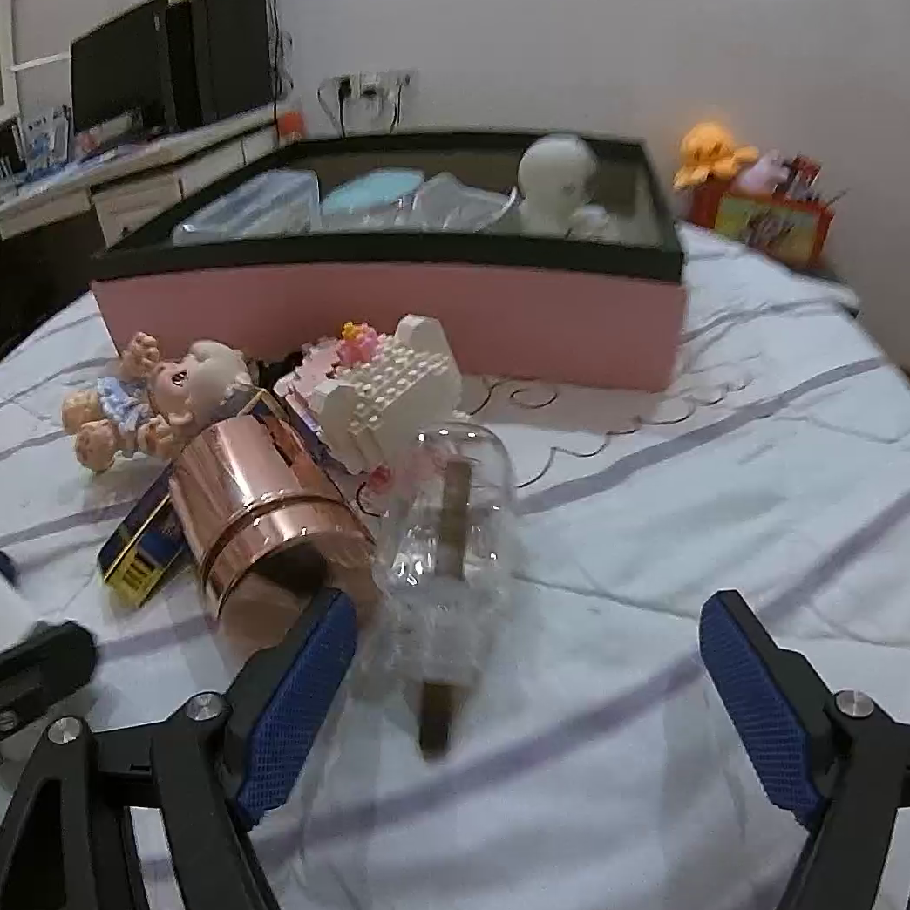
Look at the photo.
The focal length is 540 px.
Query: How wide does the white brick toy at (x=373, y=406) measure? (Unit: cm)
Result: 2.2
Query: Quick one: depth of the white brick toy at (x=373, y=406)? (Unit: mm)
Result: 127
